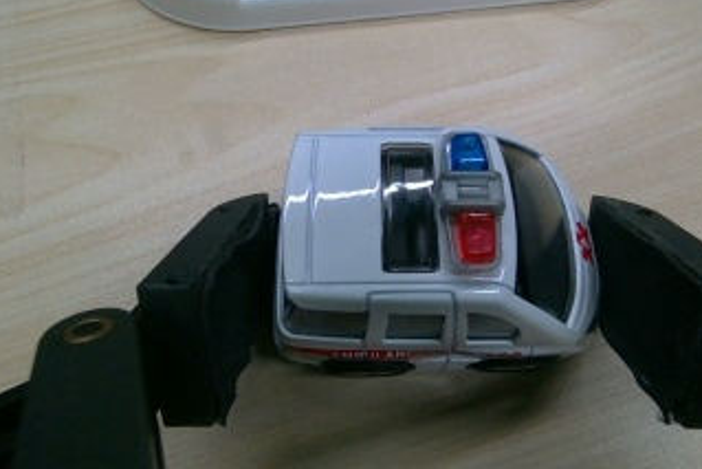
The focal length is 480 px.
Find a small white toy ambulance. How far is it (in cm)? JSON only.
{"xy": [436, 263], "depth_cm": 7.3}
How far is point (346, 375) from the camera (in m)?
0.097
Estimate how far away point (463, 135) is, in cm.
8.3
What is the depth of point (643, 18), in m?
0.139
